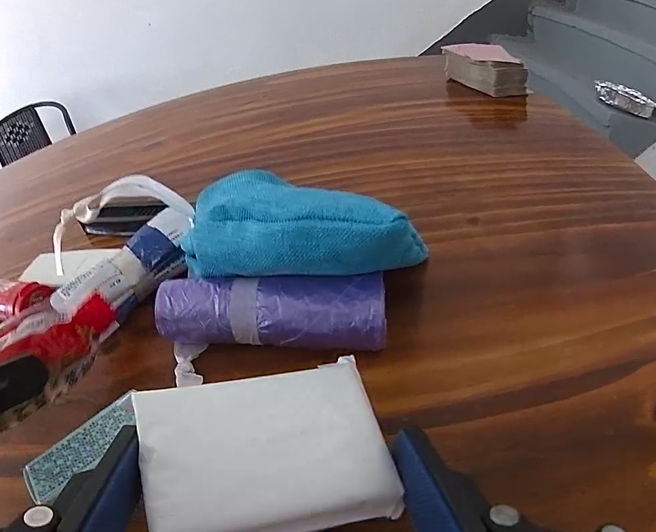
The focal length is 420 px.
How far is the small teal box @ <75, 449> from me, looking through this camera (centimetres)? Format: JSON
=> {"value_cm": 13.3}
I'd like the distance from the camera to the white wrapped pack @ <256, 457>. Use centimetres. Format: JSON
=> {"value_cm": 10.2}
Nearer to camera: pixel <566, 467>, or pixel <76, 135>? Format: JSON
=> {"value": "pixel <566, 467>"}
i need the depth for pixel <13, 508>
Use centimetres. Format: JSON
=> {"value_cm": 13.2}
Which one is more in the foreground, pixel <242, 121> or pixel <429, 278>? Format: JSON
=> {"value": "pixel <429, 278>"}
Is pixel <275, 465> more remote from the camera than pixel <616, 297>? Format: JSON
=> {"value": false}
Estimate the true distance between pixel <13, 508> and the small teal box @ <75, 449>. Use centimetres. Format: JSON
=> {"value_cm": 6.5}
